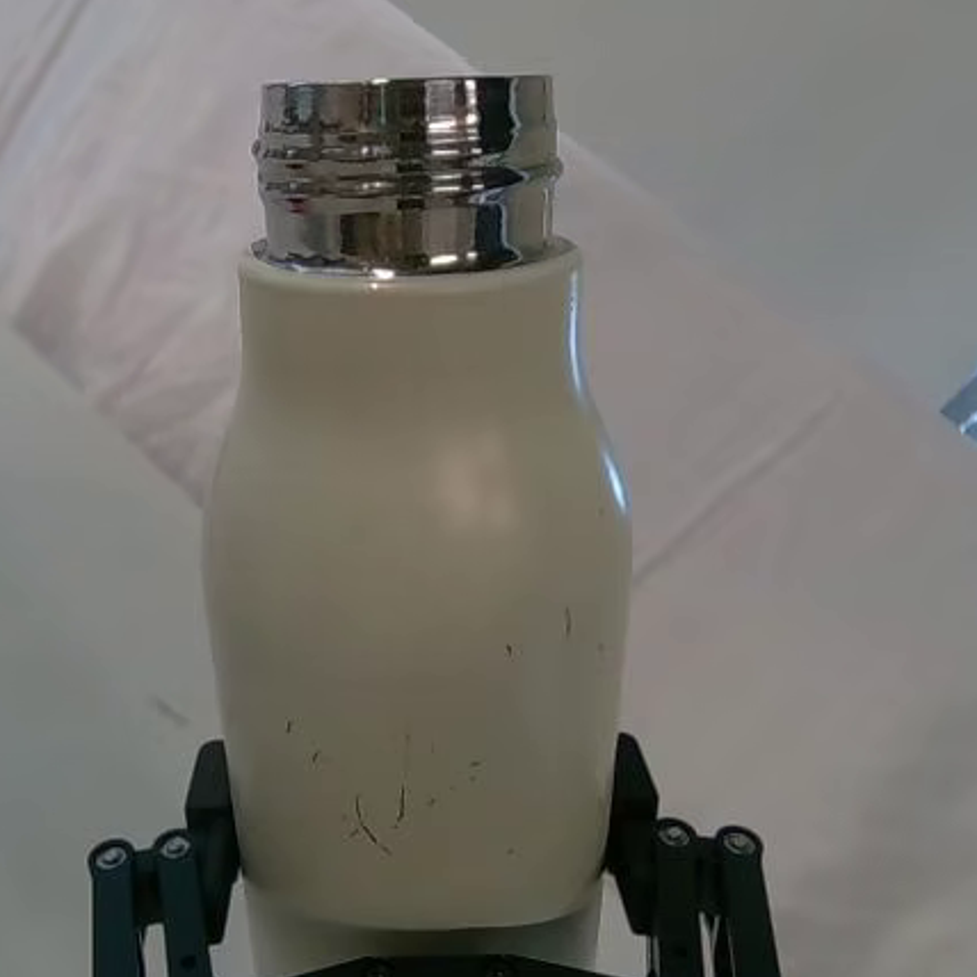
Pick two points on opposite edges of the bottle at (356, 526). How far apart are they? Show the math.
True size ≈ 6.4 cm
Opposite edges: (207, 531), (627, 518)
Apparent size = √((627 - 207)² + (531 - 518)²) = 420 px
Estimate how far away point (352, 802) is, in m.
0.137
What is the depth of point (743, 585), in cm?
50.7
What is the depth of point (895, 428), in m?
0.479
